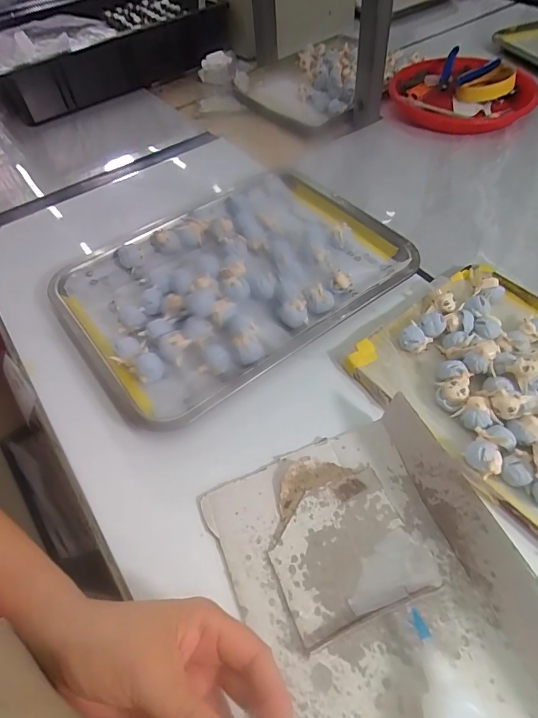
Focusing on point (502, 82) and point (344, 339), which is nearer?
point (344, 339)

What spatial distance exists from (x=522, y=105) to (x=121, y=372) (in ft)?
2.378

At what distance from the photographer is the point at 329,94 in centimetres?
77.0

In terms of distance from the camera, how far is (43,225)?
60.1cm

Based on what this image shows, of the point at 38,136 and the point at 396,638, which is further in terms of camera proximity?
the point at 38,136

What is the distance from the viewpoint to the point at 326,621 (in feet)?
0.948

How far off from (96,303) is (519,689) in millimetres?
482

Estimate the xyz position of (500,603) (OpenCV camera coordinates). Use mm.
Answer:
(150, 158, 281)

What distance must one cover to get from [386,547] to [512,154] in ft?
1.938

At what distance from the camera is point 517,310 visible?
1.470 ft

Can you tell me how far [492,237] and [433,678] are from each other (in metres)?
0.460

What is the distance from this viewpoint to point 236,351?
1.353 feet

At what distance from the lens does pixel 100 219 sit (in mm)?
668

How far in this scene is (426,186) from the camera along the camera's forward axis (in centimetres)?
58.1

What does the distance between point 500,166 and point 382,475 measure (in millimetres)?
503

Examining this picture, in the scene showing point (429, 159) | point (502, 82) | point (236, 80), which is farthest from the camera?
point (236, 80)

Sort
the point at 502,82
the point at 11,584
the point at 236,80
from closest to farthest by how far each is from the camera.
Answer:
1. the point at 11,584
2. the point at 502,82
3. the point at 236,80

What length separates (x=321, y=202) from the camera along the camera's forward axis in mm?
561

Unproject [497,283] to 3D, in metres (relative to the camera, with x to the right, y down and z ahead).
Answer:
(0.234, -0.077, 0.447)

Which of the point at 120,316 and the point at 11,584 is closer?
the point at 11,584

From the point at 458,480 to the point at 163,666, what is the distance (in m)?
0.214

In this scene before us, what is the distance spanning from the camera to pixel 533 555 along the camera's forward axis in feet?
1.022

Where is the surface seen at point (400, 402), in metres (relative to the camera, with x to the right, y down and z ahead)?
(0.105, 0.035, 0.347)
